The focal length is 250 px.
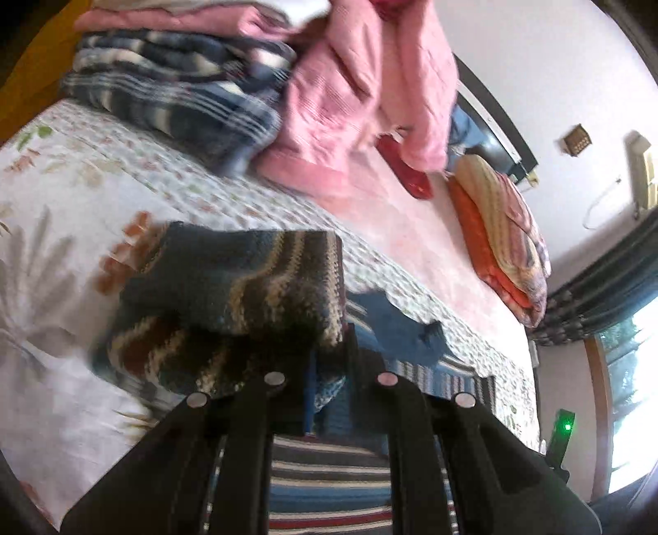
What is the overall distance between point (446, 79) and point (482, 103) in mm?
1148

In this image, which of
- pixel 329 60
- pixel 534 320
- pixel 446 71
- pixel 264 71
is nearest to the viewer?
pixel 264 71

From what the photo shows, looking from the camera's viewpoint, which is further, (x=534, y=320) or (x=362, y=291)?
(x=534, y=320)

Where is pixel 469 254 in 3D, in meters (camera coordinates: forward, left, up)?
(0.753, -0.468, 0.053)

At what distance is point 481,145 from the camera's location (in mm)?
1260

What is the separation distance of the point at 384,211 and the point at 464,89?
4.201 feet

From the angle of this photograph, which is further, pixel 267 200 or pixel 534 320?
pixel 534 320

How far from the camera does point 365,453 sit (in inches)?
8.87

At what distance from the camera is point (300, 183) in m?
0.337

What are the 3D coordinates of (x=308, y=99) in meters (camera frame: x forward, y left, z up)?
(0.323, 0.033, 0.263)

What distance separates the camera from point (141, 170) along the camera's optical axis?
22.9 cm

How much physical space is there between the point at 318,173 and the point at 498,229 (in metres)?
0.652

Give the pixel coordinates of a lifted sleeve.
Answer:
(230, 288)

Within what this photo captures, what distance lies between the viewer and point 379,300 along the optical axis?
349 mm

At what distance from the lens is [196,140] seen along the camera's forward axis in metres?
0.256

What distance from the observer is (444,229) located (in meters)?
0.720

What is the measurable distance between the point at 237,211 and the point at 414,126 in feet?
1.339

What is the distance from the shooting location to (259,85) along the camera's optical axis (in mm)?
272
